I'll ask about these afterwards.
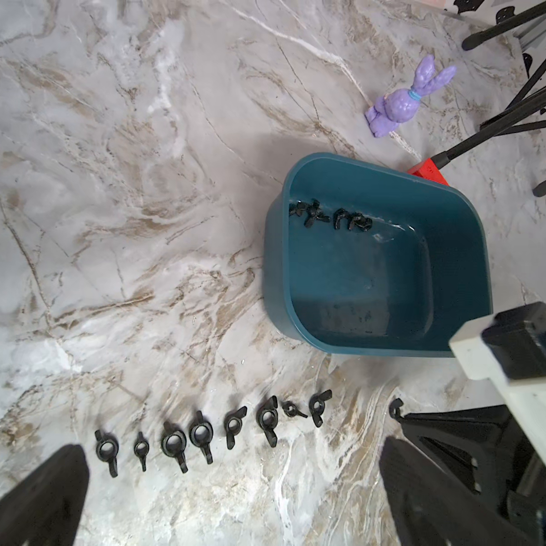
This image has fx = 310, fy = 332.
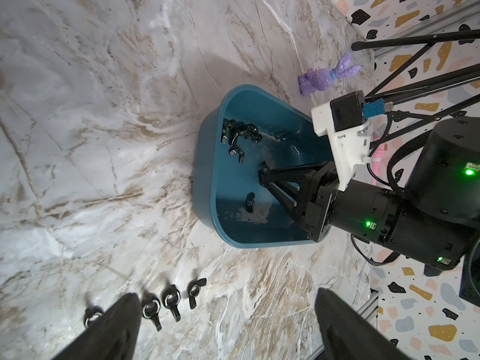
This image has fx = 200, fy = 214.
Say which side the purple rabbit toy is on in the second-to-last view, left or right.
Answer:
right
